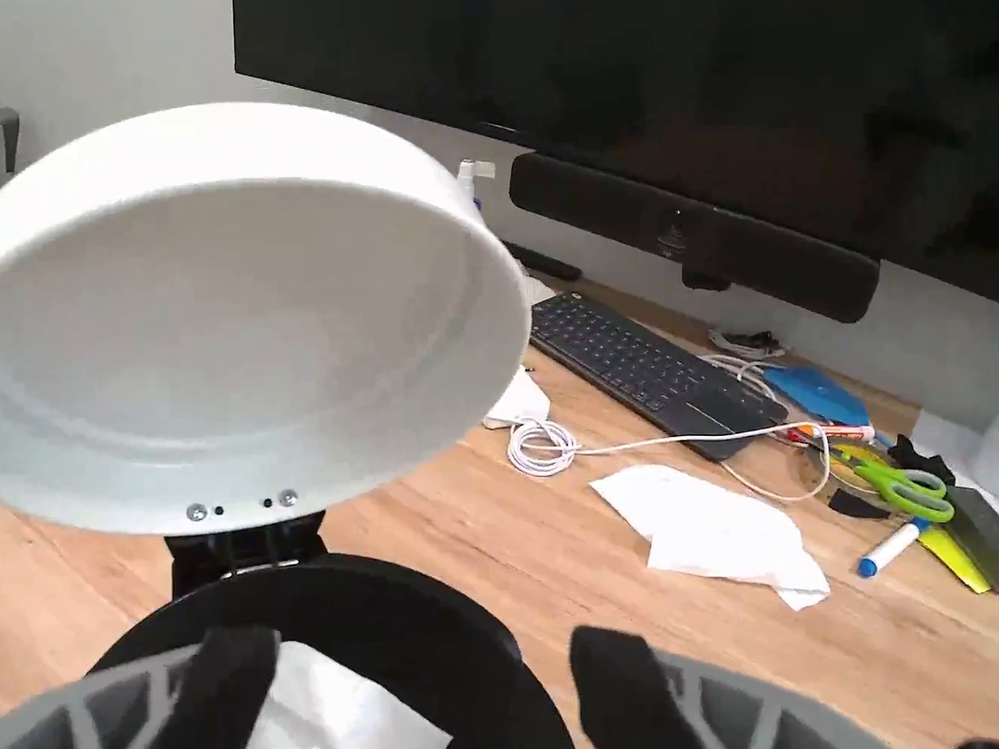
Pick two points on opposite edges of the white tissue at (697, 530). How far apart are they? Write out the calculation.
True size: about 20.8 cm
Opposite edges: (601, 495), (826, 578)
Size in pixels = sqrt((826 - 601)^2 + (578 - 495)^2) = 240 px
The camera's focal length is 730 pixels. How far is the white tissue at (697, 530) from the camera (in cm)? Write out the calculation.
Depth = focal length * true size / size in pixels = 730 * 20.8 / 240 = 63.3 cm
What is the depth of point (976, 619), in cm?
60.4
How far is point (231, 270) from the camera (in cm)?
21.9
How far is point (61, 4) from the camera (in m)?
1.604
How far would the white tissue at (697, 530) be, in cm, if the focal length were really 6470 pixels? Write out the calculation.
Depth = focal length * true size / size in pixels = 6470 * 20.8 / 240 = 560.7 cm
